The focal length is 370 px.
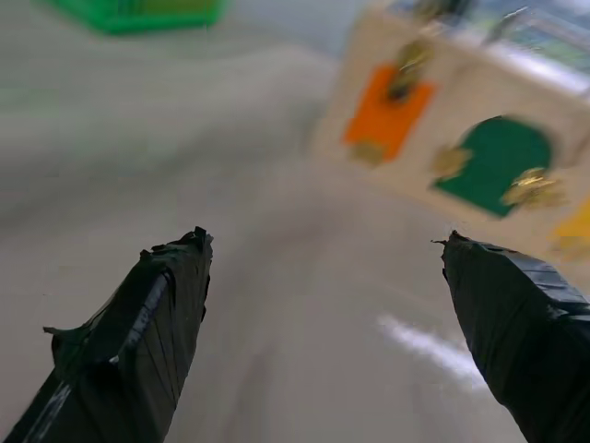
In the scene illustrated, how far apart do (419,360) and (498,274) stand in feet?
0.348

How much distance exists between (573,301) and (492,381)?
0.083 feet

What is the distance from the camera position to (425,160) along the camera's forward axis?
260 millimetres

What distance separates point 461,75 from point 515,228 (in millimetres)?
118

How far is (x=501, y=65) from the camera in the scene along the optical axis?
21.6 centimetres

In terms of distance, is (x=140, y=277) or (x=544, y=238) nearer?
(x=140, y=277)

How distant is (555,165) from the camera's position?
0.235 metres

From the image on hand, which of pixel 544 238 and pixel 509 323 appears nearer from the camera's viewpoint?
pixel 509 323

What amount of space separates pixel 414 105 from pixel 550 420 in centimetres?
21.7

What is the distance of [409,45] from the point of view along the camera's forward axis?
0.225 metres

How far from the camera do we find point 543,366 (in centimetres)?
6.3

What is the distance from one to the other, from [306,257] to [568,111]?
18.1 centimetres

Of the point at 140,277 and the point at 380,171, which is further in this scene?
the point at 380,171

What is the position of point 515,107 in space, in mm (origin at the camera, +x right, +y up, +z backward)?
(141, 72, -226)

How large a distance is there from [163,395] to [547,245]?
11.26 inches

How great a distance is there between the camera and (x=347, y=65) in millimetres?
243

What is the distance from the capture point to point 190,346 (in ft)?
0.274

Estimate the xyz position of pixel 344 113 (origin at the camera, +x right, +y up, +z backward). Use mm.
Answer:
(38, 77, -261)

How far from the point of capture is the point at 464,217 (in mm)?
271

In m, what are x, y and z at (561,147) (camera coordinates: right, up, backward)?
(0.172, 0.047, -0.228)

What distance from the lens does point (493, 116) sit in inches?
9.17
